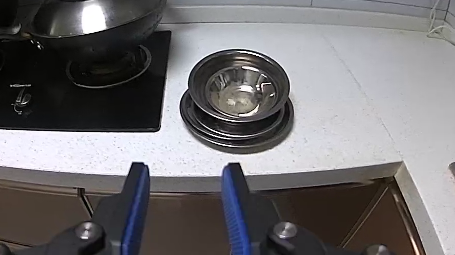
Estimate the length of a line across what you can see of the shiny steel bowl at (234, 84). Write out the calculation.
Actual size ≈ 17.6 cm
Edges: (188, 85), (289, 85)
Apparent size = 289 - 188 = 101 px
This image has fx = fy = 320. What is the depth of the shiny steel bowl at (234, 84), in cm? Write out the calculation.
Distance = focal length · actual size / apparent size = 320 · 17.6 / 101 = 55.8 cm
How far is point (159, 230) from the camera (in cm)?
57.6
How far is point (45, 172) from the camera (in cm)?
47.0
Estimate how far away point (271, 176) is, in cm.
45.4
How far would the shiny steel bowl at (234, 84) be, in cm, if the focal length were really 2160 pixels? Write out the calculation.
Distance = focal length · actual size / apparent size = 2160 · 17.6 / 101 = 376.4 cm
